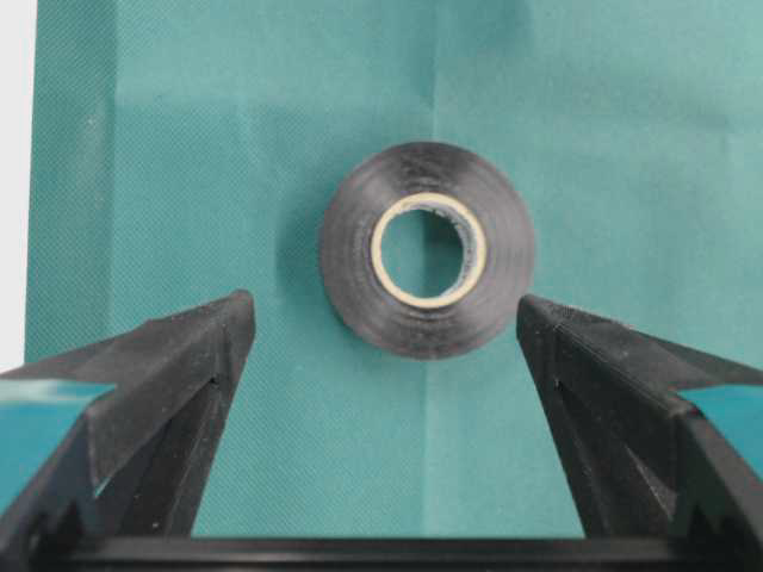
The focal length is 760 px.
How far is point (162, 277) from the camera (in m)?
0.253
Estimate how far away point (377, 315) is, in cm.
24.2
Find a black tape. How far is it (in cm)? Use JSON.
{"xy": [403, 172], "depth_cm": 24.6}
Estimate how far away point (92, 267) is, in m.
0.250
